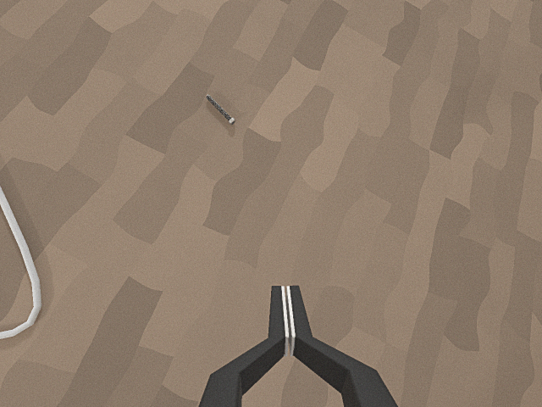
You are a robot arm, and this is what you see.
Input: Please say distance from gripper finger tip until the bolt.
Output: 0.167 m
Input: Which direction, up or down in its own view, must the hand go to point right at the spot at pixel <489, 296>?
Output: down
Input: In gripper-forward terms, how far away is the spot at pixel <489, 296> from the tips?
Output: 0.075 m
